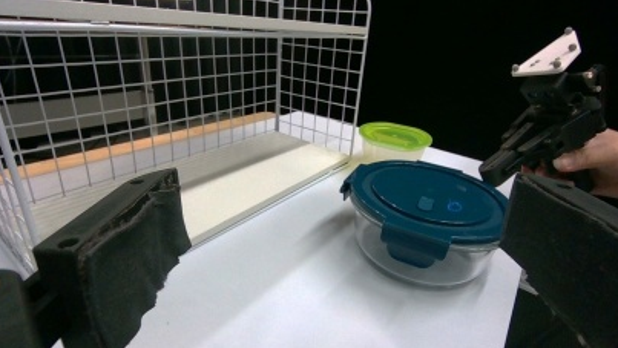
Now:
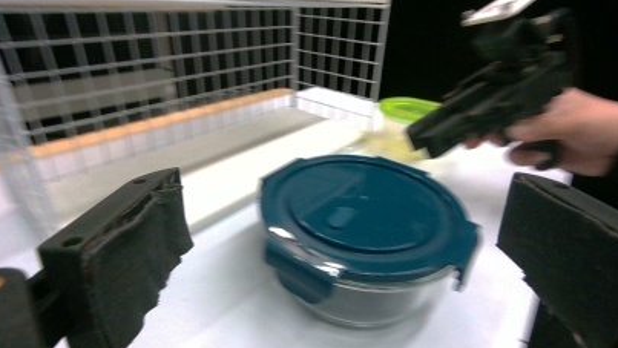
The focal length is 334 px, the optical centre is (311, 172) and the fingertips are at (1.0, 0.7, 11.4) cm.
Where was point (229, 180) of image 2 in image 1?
[213, 202]
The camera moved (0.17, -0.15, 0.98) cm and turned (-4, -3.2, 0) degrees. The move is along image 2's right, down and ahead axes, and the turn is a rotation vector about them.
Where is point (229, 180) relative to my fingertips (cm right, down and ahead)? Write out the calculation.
Match in image 1: (213, 202)
Lens distortion: small
Without the rotation = (213, 202) rotated by (4, 3.2, 0) degrees = (233, 178)
Disparity in x = 233 - 229 = 4 px, too small to triangulate
Depth by eye: about 36.0 cm
Right of the camera = (x - centre x) * depth / focal length = (229 - 311) * 36.0 / 334 = -8.8 cm
Down from the camera = (y - centre y) * depth / focal length = (180 - 172) * 36.0 / 334 = 0.9 cm
From the fingertips = (right, down, depth) - fingertips = (-8.8, 0.9, 36.0) - (1.0, 0.7, 11.4) = (-9.8, 0.2, 24.6) cm
Would the fingertips close on that exact spot? no
